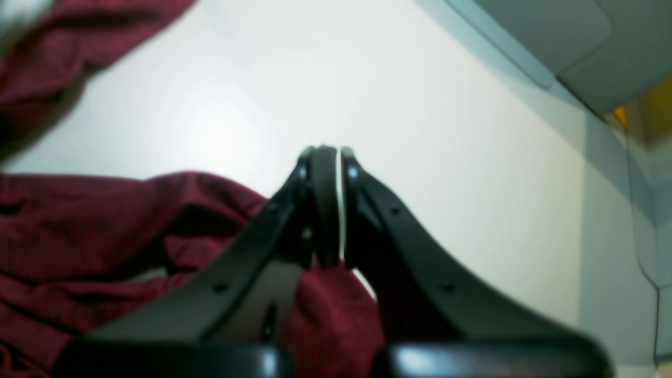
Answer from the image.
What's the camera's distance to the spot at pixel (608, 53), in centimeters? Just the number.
42.1
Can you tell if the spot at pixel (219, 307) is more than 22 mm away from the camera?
Yep.
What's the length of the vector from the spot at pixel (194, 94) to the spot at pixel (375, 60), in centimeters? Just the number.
17.9
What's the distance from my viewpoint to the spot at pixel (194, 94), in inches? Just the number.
7.8
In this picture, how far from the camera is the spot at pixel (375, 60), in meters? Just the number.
0.292
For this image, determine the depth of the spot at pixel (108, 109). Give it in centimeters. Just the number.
17.1
